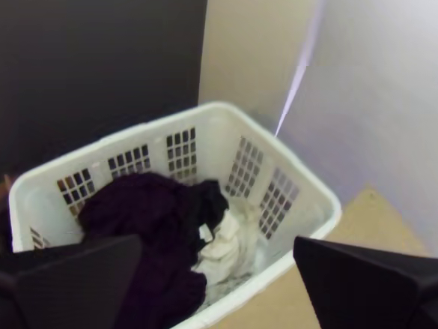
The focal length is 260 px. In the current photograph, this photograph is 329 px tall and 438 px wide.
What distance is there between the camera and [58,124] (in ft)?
3.092

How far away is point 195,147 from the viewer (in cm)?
67.6

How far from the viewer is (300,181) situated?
1.695ft

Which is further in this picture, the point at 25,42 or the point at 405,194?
the point at 25,42

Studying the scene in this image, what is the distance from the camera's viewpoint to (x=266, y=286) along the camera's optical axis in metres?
0.348

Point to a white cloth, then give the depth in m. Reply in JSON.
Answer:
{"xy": [227, 247], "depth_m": 0.559}

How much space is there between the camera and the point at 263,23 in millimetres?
793

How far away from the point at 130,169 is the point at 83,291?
55.0 cm

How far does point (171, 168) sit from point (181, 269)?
27.0 cm

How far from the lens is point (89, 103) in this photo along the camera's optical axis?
38.58 inches

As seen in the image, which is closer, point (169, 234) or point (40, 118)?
point (169, 234)

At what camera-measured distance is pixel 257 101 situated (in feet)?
3.129

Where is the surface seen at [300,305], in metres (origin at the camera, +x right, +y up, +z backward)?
(0.122, -0.209, -0.332)

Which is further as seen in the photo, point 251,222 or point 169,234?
point 251,222

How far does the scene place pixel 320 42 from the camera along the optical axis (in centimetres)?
63.9

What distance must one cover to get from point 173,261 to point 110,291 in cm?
45.5

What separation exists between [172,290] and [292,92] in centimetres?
67.5

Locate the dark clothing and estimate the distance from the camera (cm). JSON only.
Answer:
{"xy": [151, 225], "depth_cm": 53.8}

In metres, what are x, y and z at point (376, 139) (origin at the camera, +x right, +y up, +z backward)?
(0.418, 0.072, -0.591)
